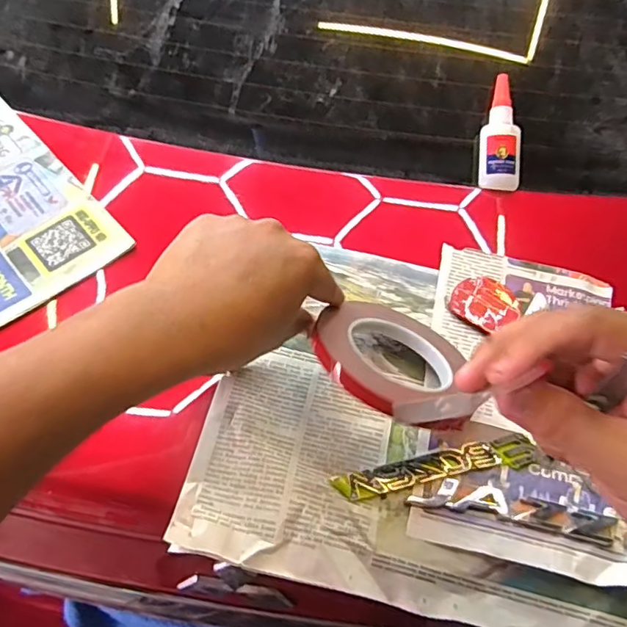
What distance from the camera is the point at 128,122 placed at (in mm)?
559

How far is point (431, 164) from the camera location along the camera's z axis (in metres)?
0.56

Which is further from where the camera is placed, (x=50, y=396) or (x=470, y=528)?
(x=470, y=528)

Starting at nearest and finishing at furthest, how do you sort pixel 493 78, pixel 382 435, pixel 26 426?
1. pixel 26 426
2. pixel 382 435
3. pixel 493 78

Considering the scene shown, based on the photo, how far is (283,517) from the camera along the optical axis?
34.9 centimetres

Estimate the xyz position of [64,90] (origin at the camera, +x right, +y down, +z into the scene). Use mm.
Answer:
(-262, -234, 571)

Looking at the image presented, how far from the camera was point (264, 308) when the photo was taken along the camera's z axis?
307 millimetres

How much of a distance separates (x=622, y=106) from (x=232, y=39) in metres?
0.42

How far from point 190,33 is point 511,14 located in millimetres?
341

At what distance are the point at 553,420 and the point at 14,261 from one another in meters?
0.44

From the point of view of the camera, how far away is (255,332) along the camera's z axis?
31.1cm

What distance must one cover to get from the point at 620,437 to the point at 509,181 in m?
0.37

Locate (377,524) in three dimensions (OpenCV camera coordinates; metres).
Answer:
(0.042, 0.138, 0.355)

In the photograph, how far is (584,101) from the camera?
57.7 centimetres

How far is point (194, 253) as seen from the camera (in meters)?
0.32

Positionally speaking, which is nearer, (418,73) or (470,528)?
(470,528)

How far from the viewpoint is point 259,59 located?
565 millimetres

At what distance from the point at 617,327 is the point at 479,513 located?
0.644ft

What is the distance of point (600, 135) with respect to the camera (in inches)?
22.49

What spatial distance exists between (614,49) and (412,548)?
1.850ft

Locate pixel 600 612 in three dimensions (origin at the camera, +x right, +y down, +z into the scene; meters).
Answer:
(0.181, 0.189, 0.343)

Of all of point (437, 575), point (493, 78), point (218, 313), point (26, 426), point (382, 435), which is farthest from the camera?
point (493, 78)
